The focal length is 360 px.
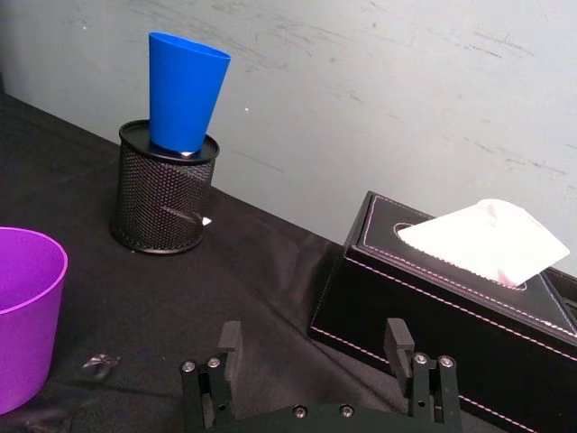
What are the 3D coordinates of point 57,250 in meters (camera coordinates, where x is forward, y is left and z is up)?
(0.183, 0.120, -0.017)

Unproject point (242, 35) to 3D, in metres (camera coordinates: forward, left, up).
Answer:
(0.646, 0.083, 0.332)

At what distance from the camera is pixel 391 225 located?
30.5cm

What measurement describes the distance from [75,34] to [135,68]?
0.166m

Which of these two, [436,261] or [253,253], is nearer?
[436,261]

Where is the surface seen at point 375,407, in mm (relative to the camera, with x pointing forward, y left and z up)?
(251, -62, -135)

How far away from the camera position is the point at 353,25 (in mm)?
578

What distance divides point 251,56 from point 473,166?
0.440 metres

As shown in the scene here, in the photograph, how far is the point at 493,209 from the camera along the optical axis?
0.276m

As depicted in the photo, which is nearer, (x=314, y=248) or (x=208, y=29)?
(x=314, y=248)

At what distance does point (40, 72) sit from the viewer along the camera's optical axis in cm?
84.5

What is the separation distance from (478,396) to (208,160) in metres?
0.283

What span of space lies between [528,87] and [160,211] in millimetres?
556

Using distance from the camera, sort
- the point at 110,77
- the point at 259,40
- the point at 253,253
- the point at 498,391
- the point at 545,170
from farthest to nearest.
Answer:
the point at 110,77
the point at 259,40
the point at 545,170
the point at 253,253
the point at 498,391

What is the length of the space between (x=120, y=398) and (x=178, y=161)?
16.7cm

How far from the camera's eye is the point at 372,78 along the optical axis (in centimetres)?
59.7

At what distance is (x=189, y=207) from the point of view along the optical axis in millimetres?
315

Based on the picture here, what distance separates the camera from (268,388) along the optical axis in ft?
0.786

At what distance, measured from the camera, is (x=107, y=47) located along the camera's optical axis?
2.475 ft

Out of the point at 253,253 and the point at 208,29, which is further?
the point at 208,29

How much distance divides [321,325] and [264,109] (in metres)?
0.501

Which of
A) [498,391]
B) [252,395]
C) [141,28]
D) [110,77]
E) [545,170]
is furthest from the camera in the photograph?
[110,77]

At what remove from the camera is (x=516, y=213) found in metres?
0.276
